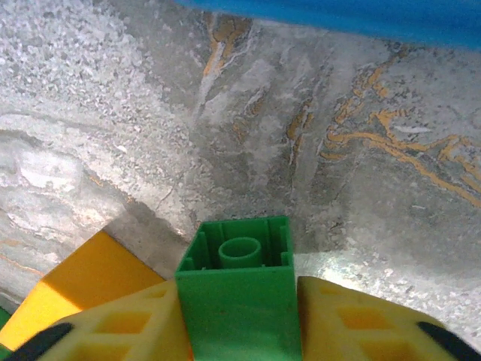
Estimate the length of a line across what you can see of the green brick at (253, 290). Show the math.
Real size: about 3.1 cm
Opposite edges: (180, 297), (294, 287)
Size in the image = sqrt((294 - 180)^2 + (297 - 287)^2) = 114 px
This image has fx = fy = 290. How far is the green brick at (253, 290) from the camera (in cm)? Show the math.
Depth = focal length * real size / size in the image = 290 * 3.1 / 114 = 7.9 cm
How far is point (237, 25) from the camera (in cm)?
8.6
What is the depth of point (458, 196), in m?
0.094
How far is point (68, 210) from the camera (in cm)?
11.2
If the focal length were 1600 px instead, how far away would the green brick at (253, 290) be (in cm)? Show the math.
Depth = focal length * real size / size in the image = 1600 * 3.1 / 114 = 43.5 cm
